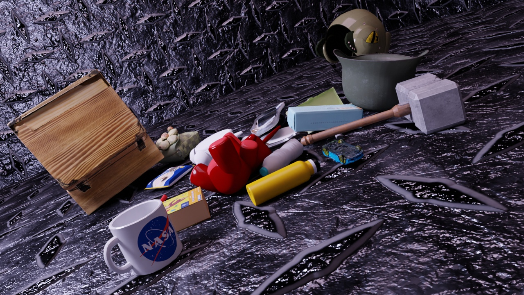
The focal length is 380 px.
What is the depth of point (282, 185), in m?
0.69
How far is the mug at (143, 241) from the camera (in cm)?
62.0
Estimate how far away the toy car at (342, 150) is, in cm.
75.0
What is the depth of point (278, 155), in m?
0.82
